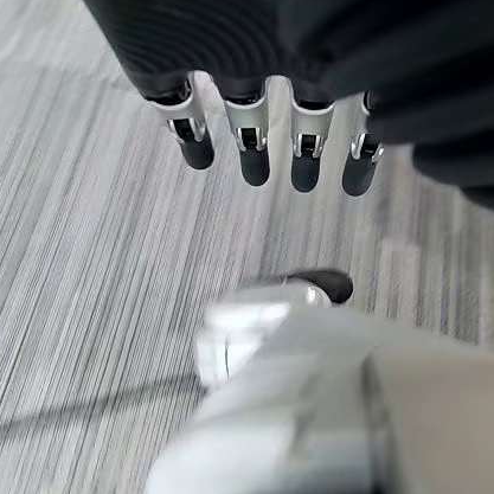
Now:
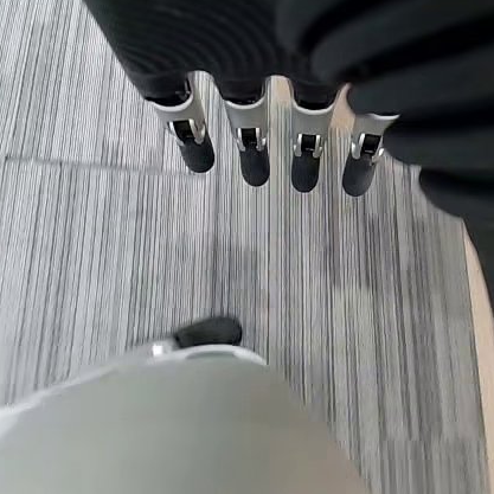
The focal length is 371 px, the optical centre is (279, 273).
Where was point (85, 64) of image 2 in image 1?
hidden
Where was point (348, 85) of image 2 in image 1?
on the gripper
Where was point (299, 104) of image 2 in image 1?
on the gripper
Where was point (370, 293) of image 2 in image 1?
[417, 248]
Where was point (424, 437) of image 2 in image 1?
hidden
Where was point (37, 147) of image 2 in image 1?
hidden
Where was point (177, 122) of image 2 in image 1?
on the gripper
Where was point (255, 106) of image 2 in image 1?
on the gripper
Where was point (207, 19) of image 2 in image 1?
on the gripper
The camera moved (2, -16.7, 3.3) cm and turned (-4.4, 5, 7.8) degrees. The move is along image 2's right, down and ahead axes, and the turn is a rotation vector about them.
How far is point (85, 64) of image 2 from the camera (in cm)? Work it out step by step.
Same point in image 1: hidden, so can't triangulate
Estimated depth ≈ 66.0 cm
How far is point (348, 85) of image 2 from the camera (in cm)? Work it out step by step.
Same point in image 1: it moves with the camera, so can't triangulate
Estimated depth ≈ 6.7 cm
